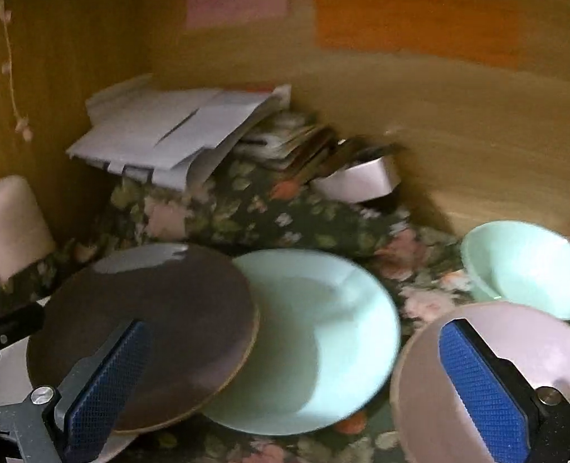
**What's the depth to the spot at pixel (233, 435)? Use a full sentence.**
The range from the camera to the spot at pixel (233, 435) is 0.202 meters.

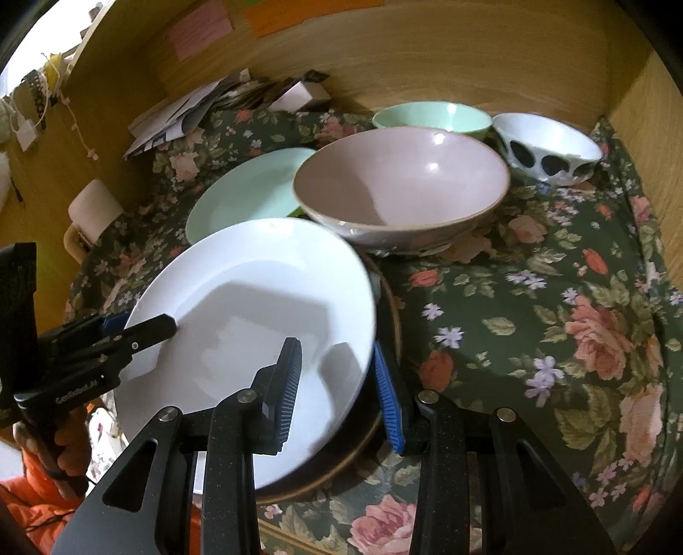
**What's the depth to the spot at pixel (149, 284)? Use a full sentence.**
The range from the camera to the spot at pixel (149, 284) is 0.238 meters.

